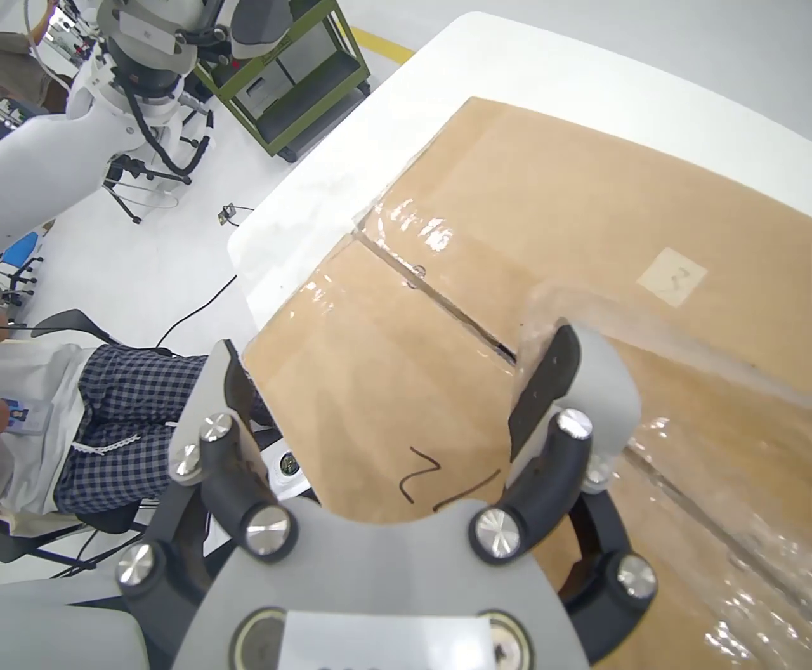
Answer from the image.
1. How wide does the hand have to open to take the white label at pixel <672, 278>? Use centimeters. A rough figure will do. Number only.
2
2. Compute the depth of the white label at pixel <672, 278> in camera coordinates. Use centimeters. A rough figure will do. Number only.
12
